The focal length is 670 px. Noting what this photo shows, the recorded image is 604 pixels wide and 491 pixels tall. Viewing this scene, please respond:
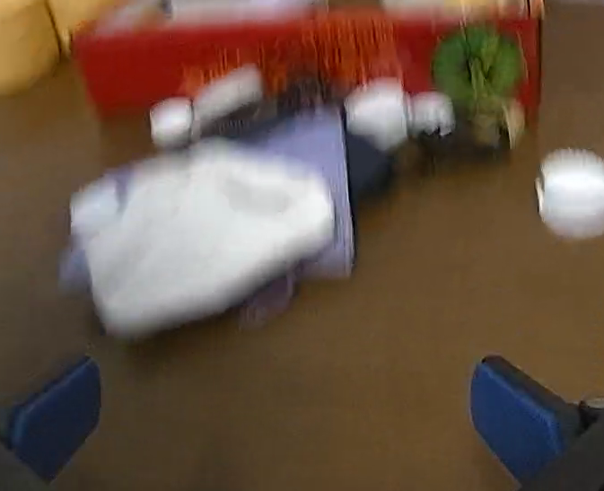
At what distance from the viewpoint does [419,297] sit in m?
0.29

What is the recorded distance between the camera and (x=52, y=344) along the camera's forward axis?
0.985ft

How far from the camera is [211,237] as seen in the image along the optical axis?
296mm

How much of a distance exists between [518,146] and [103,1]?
0.43m

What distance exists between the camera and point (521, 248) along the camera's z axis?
0.30 m

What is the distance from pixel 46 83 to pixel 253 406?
1.425 ft

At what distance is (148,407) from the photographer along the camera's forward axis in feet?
0.86

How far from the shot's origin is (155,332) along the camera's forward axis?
0.975 feet

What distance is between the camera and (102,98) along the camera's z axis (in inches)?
18.95

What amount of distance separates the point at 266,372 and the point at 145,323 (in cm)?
5.8

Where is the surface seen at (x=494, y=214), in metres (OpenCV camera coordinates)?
(0.096, -0.015, 0.325)

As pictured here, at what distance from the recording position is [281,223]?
29.6cm

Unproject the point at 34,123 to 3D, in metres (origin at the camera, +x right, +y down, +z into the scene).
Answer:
(-0.216, -0.097, 0.504)

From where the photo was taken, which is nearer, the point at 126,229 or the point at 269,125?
the point at 126,229

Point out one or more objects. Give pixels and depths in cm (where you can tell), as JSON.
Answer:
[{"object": "white round lid", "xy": [579, 194], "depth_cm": 30.1}, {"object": "red cardboard box", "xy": [314, 64]}, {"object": "white cloth", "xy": [206, 234], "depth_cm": 29.7}]

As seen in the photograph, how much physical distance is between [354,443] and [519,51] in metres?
0.26

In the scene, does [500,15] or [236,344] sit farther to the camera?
[500,15]

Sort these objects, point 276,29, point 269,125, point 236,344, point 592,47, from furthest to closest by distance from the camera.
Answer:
point 592,47, point 276,29, point 269,125, point 236,344
